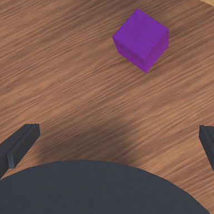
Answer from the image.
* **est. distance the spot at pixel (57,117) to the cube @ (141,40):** 8.1 cm.
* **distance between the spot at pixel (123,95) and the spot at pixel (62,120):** 4.7 cm.
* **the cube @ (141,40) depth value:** 18.4 cm.
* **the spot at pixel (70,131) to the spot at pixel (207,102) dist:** 9.7 cm.
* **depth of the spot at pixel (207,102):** 19.1 cm.
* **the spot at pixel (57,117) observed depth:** 21.1 cm.
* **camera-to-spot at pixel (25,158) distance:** 20.9 cm.
